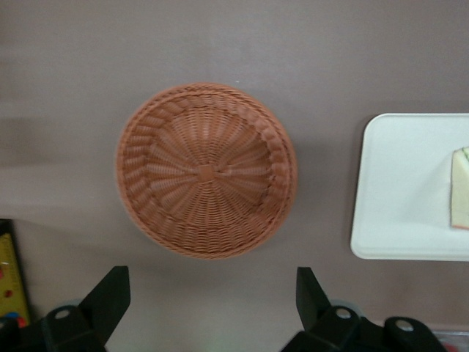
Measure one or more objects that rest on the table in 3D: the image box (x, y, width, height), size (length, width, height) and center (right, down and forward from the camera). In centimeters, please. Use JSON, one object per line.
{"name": "round wicker basket", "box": [117, 83, 181, 176], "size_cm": [28.1, 27.9, 6.0], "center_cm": [-4.5, -0.4, 47.8]}

